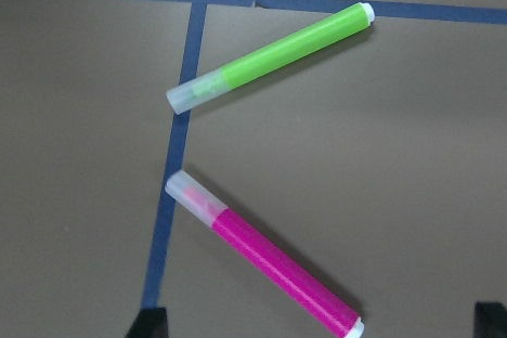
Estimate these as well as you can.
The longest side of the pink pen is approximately 0.135 metres.
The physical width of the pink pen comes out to 0.016 metres.
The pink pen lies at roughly 0.262 metres from the camera.
